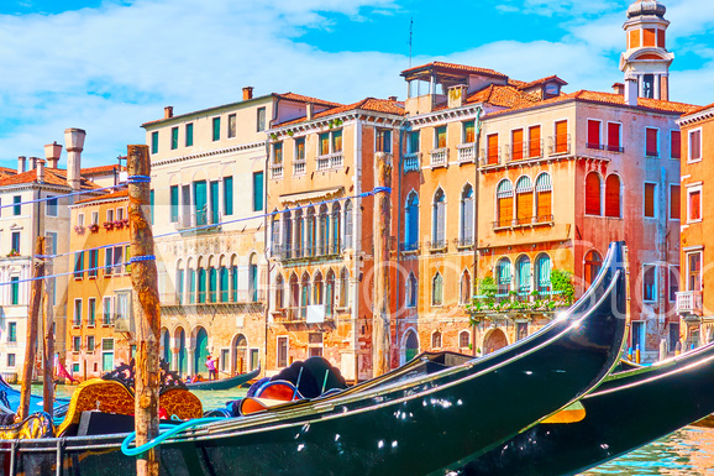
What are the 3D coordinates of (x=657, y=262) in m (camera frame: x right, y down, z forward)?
(8.69, 0.71, 37.04)

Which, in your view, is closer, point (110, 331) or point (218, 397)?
point (218, 397)

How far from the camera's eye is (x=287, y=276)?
43.3 meters

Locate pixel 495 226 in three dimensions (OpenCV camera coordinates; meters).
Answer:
(4.04, -0.32, 37.45)

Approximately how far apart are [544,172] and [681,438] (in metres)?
17.9

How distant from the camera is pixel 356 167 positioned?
3995cm

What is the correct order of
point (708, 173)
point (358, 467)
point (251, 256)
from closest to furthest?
point (358, 467), point (708, 173), point (251, 256)

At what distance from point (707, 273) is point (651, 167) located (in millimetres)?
3844

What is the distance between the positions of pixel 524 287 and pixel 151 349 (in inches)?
1144

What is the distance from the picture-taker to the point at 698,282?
35704 mm

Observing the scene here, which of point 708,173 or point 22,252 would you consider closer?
point 708,173

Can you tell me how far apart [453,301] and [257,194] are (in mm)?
9283

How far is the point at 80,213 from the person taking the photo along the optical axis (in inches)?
2052

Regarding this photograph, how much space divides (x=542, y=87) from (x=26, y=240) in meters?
25.0

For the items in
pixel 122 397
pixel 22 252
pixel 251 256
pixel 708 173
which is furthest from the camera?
pixel 22 252

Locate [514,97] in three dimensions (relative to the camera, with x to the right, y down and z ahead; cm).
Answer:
(479, -428, 3924)

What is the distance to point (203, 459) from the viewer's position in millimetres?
8201

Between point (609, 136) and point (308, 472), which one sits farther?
point (609, 136)

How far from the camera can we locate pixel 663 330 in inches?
1431

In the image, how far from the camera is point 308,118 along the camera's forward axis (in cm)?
4207

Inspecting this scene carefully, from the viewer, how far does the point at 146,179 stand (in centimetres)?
815

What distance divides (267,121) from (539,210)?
461 inches

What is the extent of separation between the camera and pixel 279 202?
4316 cm
